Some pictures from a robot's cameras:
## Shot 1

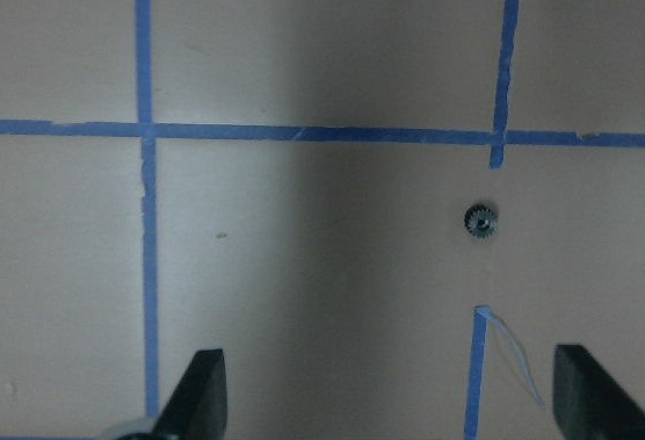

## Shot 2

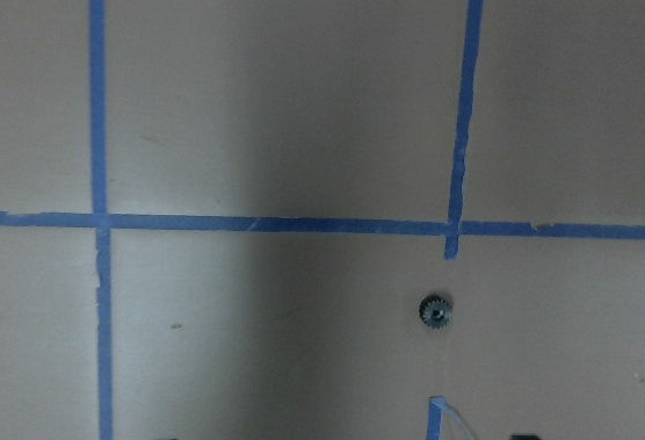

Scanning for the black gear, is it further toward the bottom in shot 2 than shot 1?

yes

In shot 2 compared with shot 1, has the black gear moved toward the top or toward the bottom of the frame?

toward the bottom

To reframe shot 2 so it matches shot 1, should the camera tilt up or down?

down

